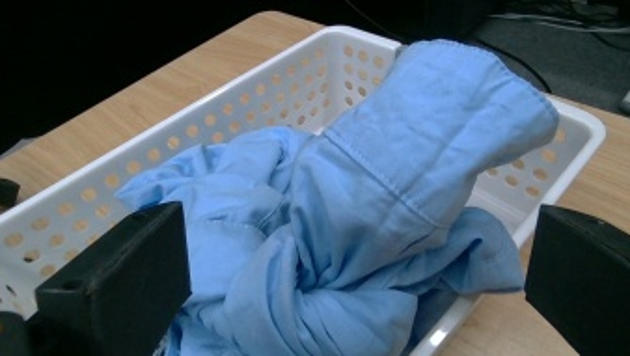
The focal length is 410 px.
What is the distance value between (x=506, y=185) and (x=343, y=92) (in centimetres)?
15.0

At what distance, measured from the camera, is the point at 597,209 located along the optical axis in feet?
0.89

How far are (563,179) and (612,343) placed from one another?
139mm

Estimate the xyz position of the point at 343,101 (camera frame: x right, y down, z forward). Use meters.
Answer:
(0.025, -0.066, 0.353)

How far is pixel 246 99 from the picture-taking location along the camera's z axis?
0.968 ft

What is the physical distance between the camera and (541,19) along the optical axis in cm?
165.2

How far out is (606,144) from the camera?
312mm

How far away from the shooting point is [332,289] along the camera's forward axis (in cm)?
14.3

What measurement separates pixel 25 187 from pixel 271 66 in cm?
25.3

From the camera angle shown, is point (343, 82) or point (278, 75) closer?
point (278, 75)

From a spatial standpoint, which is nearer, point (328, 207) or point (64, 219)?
point (328, 207)

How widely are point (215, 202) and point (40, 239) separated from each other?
4.90 inches

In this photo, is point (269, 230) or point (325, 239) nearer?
point (325, 239)

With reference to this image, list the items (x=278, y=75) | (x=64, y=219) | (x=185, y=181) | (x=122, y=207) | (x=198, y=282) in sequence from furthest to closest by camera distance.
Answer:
(x=278, y=75)
(x=122, y=207)
(x=64, y=219)
(x=185, y=181)
(x=198, y=282)

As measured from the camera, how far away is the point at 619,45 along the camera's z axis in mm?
1483

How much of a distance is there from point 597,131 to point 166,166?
0.23 meters

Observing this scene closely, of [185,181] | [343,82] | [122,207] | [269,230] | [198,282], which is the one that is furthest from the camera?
[343,82]

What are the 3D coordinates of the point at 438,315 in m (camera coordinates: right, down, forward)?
(0.051, 0.057, 0.164)

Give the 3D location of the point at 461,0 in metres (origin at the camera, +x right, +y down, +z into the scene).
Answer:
(0.493, -0.596, 1.374)

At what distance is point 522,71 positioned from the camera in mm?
1435

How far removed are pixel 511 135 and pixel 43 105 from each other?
4.170 feet

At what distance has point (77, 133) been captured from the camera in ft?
1.34

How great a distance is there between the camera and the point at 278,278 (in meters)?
0.14
